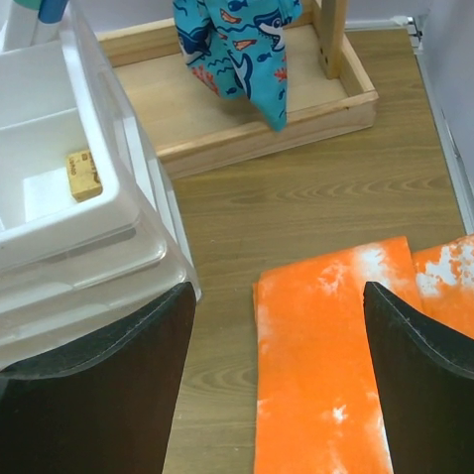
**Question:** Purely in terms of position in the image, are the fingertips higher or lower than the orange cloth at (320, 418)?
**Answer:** In the image, the fingertips appear higher than the orange cloth at (320, 418).

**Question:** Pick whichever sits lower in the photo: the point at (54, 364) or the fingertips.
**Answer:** The point at (54, 364) is lower in the photo.

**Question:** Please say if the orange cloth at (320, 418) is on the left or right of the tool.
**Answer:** Right for the orange cloth at (320, 418).

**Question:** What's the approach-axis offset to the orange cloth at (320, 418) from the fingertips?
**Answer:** 2.6cm along the approach axis.

